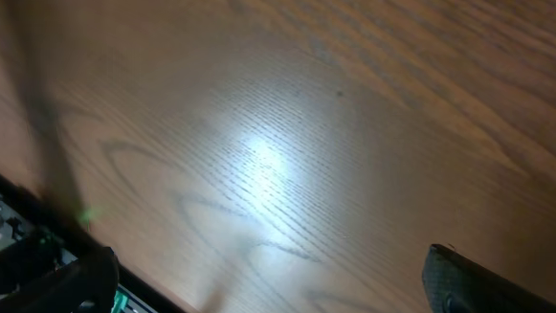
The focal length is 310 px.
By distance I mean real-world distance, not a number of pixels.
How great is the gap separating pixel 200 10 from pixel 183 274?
1.051 feet

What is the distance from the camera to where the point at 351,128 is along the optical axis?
0.920 ft

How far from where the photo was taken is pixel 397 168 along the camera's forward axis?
279 millimetres

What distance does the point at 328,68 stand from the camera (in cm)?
27.1

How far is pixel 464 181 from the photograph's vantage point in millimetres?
265

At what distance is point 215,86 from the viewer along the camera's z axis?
12.11 inches

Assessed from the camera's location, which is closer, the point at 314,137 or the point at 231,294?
the point at 314,137

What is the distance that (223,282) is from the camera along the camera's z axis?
388mm

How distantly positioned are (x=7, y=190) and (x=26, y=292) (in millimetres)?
537

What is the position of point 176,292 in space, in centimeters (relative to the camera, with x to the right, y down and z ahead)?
(-14.0, 18.7, 42.1)

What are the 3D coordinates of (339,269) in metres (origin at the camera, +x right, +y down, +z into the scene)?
(0.065, 0.120, 0.330)

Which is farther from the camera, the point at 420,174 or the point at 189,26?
the point at 189,26

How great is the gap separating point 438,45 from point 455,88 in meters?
0.036

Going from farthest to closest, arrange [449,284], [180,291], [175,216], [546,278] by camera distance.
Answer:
[180,291]
[175,216]
[546,278]
[449,284]

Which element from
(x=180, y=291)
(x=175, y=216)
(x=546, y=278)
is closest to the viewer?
(x=546, y=278)

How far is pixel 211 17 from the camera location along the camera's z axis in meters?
0.288

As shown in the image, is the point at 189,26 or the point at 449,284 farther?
the point at 189,26

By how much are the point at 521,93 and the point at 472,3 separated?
0.076 m

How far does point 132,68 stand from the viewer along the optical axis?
1.086 feet

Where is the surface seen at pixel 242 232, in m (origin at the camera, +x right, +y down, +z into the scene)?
(-0.041, 0.086, 0.354)

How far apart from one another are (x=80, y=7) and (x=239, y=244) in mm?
315

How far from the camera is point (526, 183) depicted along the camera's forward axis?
0.252 metres

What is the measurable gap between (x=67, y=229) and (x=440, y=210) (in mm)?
497
